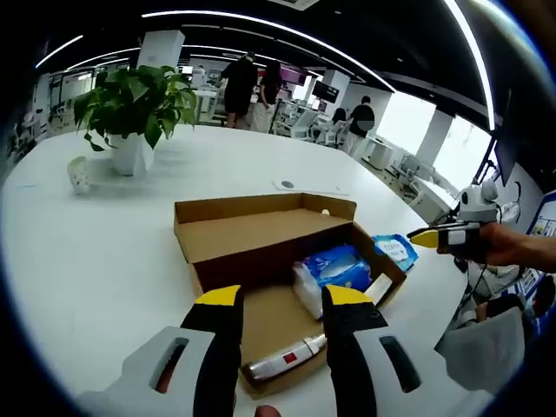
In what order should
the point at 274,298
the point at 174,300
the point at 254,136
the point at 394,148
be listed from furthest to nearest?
1. the point at 394,148
2. the point at 254,136
3. the point at 274,298
4. the point at 174,300

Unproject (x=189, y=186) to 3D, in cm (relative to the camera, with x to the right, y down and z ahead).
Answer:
(-24.1, -5.3, 42.2)

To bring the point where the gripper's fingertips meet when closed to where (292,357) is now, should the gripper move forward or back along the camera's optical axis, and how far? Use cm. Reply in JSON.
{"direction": "forward", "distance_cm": 4.2}

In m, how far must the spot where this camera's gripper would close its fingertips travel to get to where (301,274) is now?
0.156

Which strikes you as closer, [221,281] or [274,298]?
[221,281]

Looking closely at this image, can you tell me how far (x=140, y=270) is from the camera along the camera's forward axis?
8.36 inches

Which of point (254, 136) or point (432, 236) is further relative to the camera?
point (254, 136)

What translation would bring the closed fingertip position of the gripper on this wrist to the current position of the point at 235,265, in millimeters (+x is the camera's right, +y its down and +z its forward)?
(-59, 23, 94)

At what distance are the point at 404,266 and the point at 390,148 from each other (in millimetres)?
4797

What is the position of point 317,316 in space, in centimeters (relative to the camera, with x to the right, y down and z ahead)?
(5.0, 16.6, 24.1)

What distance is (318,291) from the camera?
0.242 m

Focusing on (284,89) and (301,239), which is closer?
(301,239)

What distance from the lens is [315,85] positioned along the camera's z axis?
3216mm

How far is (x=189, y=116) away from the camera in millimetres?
428

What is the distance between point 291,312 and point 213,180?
38.6cm

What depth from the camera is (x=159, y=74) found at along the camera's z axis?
24.2 centimetres

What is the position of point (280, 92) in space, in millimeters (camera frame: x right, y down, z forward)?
(-81, -2133, 2944)

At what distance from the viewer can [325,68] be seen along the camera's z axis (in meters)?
5.391

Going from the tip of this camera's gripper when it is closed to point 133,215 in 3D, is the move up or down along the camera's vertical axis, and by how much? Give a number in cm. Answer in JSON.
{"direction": "up", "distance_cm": 3.4}

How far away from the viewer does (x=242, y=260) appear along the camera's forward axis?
0.724ft

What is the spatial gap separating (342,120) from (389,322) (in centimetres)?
348.8

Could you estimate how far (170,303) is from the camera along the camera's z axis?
197mm

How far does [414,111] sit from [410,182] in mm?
2414

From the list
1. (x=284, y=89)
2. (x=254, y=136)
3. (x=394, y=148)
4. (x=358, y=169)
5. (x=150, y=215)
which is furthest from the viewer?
(x=394, y=148)

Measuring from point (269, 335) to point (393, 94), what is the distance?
21.743ft

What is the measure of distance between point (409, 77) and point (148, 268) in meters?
5.849

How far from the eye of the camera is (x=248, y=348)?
18.2cm
